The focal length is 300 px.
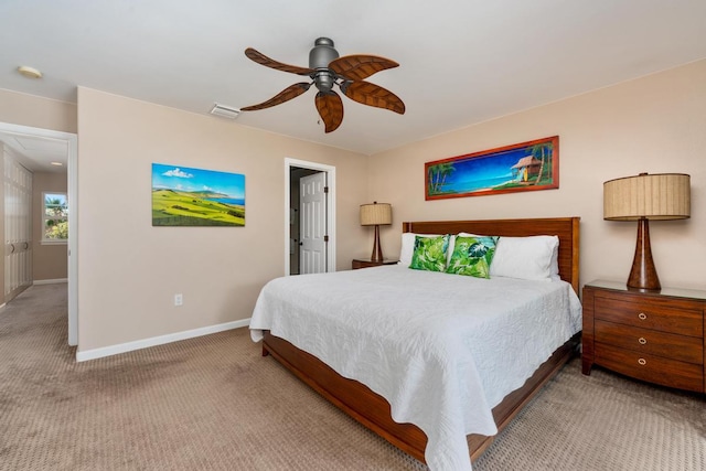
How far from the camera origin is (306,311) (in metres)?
2.07

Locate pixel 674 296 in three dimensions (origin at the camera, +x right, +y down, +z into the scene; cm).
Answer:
(212, 40, 200)

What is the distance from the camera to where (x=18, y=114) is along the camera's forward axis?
2.71 metres

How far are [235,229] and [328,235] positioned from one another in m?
1.40

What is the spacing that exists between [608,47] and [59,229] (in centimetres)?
958

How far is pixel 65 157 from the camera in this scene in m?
5.37

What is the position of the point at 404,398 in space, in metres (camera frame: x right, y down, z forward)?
(0.23, 0.74, 1.37)

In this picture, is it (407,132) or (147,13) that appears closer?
(147,13)

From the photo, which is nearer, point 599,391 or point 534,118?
point 599,391

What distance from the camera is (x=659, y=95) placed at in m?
2.43

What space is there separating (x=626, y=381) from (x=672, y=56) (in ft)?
7.91

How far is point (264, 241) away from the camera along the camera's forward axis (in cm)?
384

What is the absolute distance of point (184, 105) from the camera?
308 cm

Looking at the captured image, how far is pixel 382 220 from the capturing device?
4379 mm

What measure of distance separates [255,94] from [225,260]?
1.85 m

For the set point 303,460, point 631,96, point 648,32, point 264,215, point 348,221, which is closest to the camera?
point 303,460

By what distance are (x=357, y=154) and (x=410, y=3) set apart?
318 cm

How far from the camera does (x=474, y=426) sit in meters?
1.27

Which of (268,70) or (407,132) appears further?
(407,132)

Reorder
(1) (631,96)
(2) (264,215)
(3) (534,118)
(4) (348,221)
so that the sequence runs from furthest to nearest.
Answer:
(4) (348,221), (2) (264,215), (3) (534,118), (1) (631,96)

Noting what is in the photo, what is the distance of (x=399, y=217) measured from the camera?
177 inches

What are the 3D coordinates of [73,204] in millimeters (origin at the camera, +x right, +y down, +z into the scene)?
(-2641, -292, 2875)

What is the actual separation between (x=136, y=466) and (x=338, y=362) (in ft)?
3.54
